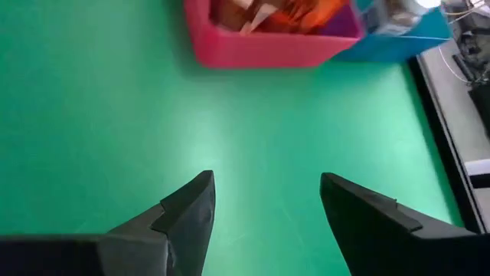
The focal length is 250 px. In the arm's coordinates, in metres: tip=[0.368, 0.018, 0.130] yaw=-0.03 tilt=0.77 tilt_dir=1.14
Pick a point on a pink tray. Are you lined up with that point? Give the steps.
Pink tray: at (227, 49)
Spot straight below the gripper: (208, 205)
Gap right in the picture: about -0.001 m
Gap up in the picture: about 0.138 m
Picture right, in the arm's axes = (cos(yaw), sin(yaw)) = (cos(-0.03), sin(-0.03)) = (1.000, -0.030)
Picture up, in the arm's axes = (-sin(yaw), cos(yaw)) = (0.030, 1.000)
Move = gap right * picture right + gap up * picture up = -0.001 * (1.000, -0.030) + 0.138 * (0.030, 1.000) = (0.003, 0.138) m
Target = tip + move = (0.368, 0.018) + (0.003, 0.138) = (0.371, 0.156) m
Distance to move = sqrt(0.003^2 + 0.138^2) = 0.138 m
Lined up (within 0.02 m)? 0.138 >= 0.02, so no
